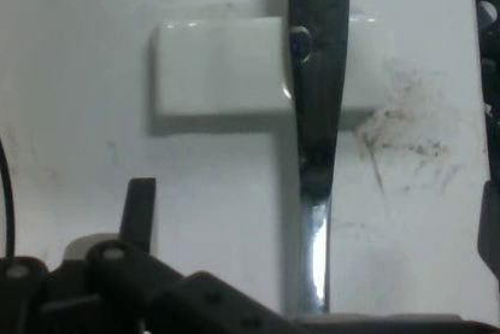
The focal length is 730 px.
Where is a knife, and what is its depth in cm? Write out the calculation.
Location: (318, 19)
Edge pixels: (286, 59), (346, 61)
Apparent span = √((346 − 286)² + (61 − 59)²) = 60 px
Physical span ≈ 1.8 cm
Distance = focal length × physical span / apparent span = 730 × 1.8 / 60 = 21.9 cm
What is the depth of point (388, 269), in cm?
23.2
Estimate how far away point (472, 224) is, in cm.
23.3
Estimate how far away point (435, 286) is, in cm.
23.2
